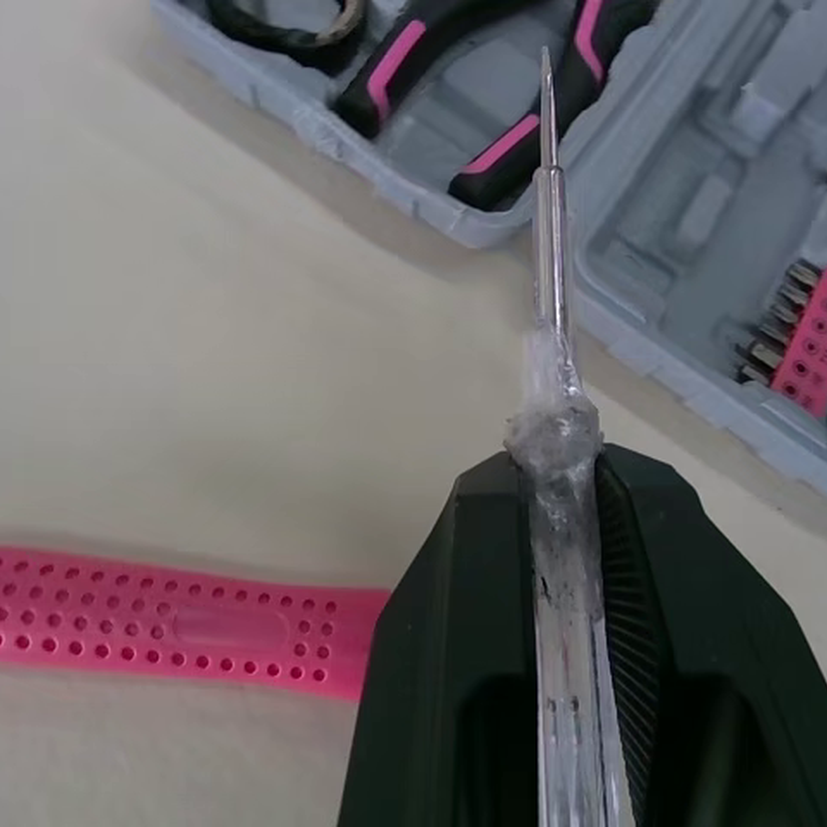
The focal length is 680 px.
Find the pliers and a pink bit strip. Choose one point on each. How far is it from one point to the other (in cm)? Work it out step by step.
Pliers: at (429, 26), depth ≈ 18.6 cm
Pink bit strip: at (35, 607), depth ≈ 13.6 cm
Gap across the image ≈ 16.6 cm
Depth gap = 18.6 − 13.6 = 5.0 cm
Distance = √(gap across the image² + depth gap²) = √(16.6² + 5.0²) = 17.3 cm
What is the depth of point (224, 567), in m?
0.154
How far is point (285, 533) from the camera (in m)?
0.159
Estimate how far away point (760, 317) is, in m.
0.193
